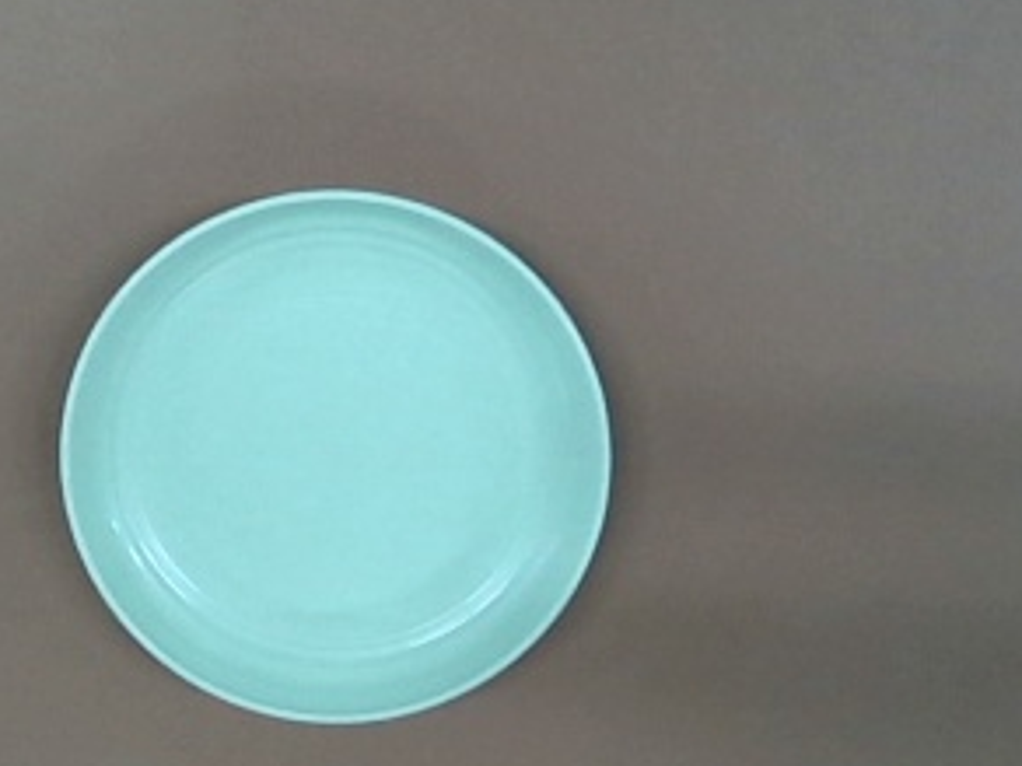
What's the actual width across the blue plate at (334, 449)? No need to be exact. Tell me briefly.
=> I'd estimate 20 centimeters.
Depth estimate for the blue plate at (334, 449), please. No need to be exact. Tell me briefly.
=> Its depth is about 51 centimeters.
